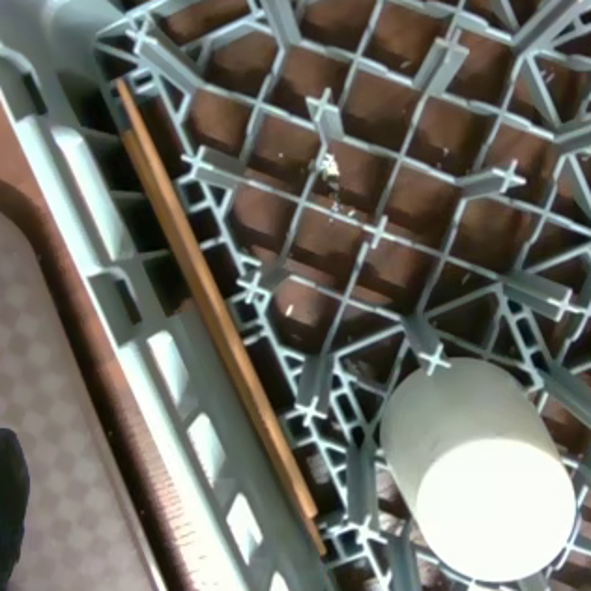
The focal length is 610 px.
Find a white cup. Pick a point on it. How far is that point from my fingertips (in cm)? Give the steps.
Where the fingertips would meet: at (312, 480), depth ≈ 9.5 cm
White cup: at (483, 483), depth ≈ 22.0 cm
Ahead = object depth - fingertip depth = 22.0 - 9.5 = 12.5 cm
Right of the fingertips ≈ 6.2 cm
Down from the fingertips ≈ 4.7 cm
Total distance = √(ahead² + right² + down²) = √(12.5² + 6.2² + 4.7²) = 14.7 cm
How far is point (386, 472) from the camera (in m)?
0.32
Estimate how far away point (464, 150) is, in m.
0.32
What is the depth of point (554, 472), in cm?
22.0
